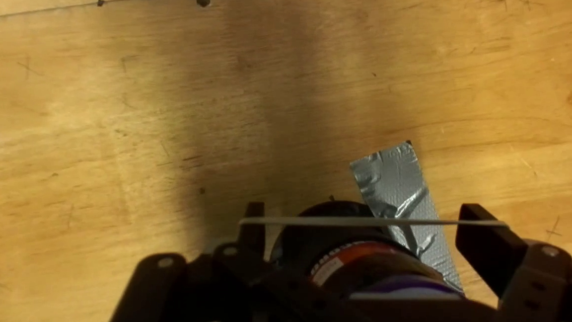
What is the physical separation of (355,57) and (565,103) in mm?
160

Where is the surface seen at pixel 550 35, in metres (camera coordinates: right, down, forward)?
(0.193, -0.092, 0.263)

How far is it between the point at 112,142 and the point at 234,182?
87 millimetres

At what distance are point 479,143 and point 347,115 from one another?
0.100 meters

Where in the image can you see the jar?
(354, 258)

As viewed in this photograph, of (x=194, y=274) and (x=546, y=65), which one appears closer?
(x=194, y=274)

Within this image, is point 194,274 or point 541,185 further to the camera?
point 541,185

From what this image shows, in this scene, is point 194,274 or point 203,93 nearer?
point 194,274

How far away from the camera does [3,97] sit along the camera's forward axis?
248mm

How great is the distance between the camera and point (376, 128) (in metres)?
0.260

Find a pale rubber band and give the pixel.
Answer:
(321, 222)

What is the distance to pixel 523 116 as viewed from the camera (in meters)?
0.264

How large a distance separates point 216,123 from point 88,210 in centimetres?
10.5

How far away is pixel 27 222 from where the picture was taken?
0.825 feet

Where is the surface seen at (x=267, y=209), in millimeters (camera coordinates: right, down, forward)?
(-13, 35, 258)

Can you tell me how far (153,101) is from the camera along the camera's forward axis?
252 mm

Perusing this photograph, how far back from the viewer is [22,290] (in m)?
0.253

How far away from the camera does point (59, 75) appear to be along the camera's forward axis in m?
0.249

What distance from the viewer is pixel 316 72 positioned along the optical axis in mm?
257
